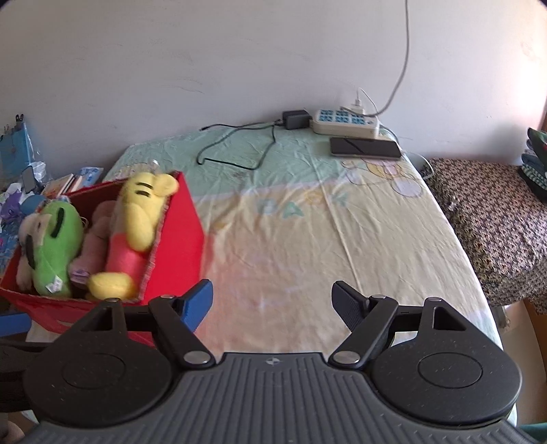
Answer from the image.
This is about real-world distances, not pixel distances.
point (221, 281) ↔ point (71, 209) distance: 23.4 cm
Euclidean point (158, 264)–point (359, 165): 43.8 cm
point (172, 303) depth value: 9.2 cm
depth order point (158, 264) vs point (290, 86) - farther: point (290, 86)
depth to point (221, 281): 35.0 cm
depth at point (359, 165): 51.3 cm
point (196, 88) depth value: 61.1 cm
distance camera to point (71, 209): 25.7 cm
